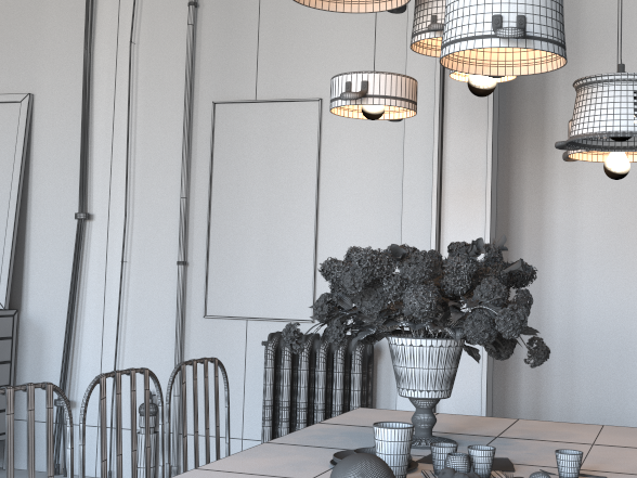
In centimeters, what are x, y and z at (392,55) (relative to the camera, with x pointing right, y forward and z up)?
(44, 560, 108)

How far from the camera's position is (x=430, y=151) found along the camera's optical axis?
17.4 feet

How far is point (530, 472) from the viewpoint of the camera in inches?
99.7

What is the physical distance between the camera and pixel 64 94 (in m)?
6.40

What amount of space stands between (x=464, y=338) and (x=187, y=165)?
3.41 meters

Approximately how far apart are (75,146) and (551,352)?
333 cm

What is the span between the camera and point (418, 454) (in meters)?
2.75

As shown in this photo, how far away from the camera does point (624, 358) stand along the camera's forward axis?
16.0 feet

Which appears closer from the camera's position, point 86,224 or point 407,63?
point 407,63

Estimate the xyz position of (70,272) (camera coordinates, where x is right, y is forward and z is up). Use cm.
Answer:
(-159, 631, -21)

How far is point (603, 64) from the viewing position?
16.4ft

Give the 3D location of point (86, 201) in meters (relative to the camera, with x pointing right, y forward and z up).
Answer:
(-1.49, 6.29, 0.25)

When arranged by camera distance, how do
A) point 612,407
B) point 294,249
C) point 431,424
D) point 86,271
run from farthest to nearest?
point 86,271 → point 294,249 → point 612,407 → point 431,424

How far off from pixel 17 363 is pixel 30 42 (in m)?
2.12

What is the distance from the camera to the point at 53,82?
21.1 ft

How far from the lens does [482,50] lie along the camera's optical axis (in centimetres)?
247

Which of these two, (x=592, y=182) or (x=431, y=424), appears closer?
(x=431, y=424)

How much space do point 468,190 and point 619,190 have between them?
2.76 feet

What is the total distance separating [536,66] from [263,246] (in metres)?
3.54

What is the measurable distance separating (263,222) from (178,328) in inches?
32.9

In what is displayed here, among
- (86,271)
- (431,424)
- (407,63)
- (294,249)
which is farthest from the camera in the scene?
(86,271)

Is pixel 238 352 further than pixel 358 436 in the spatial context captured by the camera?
Yes

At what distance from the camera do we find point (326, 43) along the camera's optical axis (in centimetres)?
575
